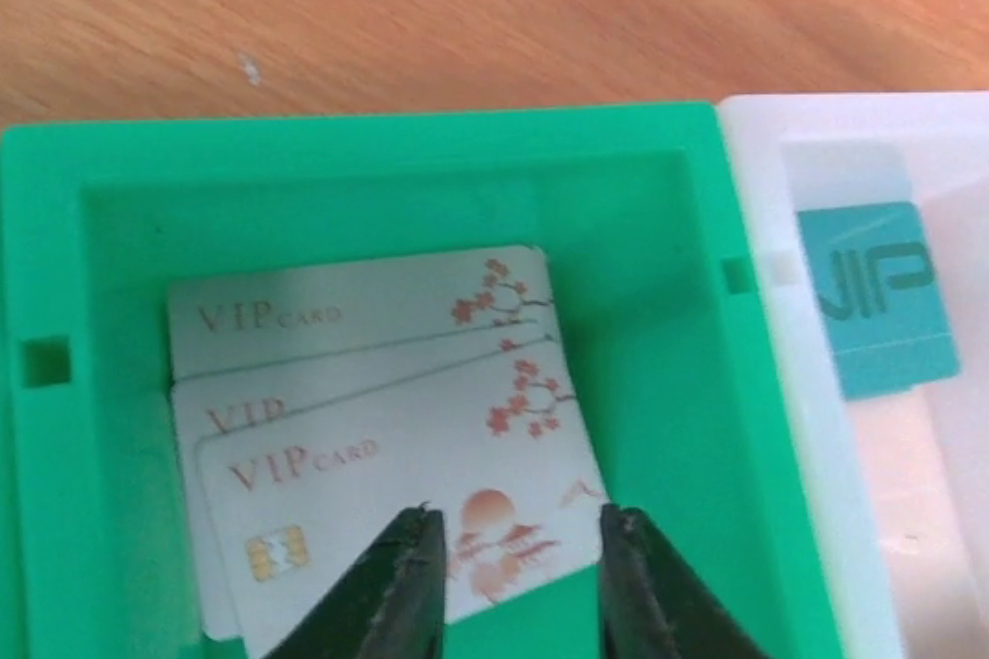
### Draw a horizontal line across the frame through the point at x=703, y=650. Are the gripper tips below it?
no

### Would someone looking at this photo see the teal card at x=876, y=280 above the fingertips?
yes

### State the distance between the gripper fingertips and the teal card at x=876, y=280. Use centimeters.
15.9

